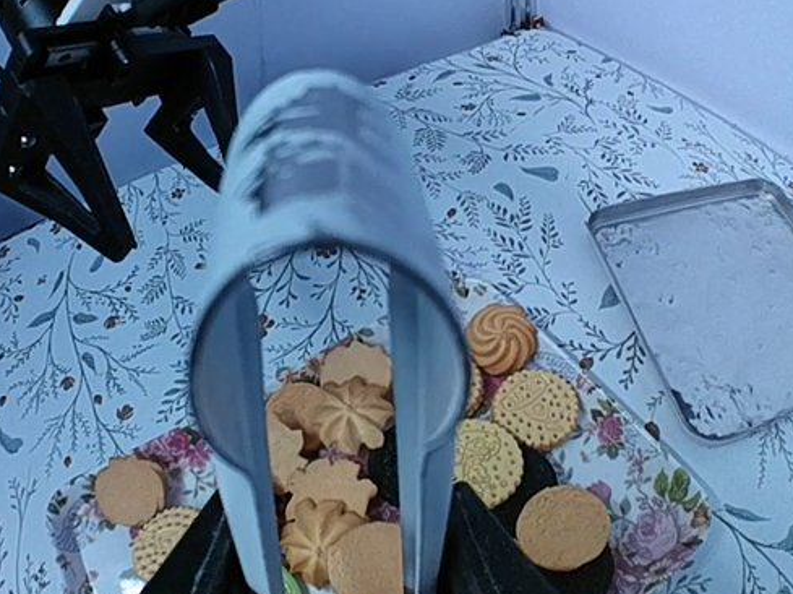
Query: For alignment with the golden cookie @ 565,521, what lateral step should the arm take in cm? Tell me briefly.
Result: Should be 10.1cm right.
Query: From the wrist camera view, is the floral tray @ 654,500 on the gripper's left side? (Y/N)
Result: N
Query: How far ahead of the fingertips is the floral tray, measured along the gripper's pointing direction in cm? Tell me briefly.
Result: Approx. 7.8cm.
Query: Is it an upward or downward move in the gripper's image to point at the golden cookie @ 565,521? Answer in a sentence.
Result: Go down.
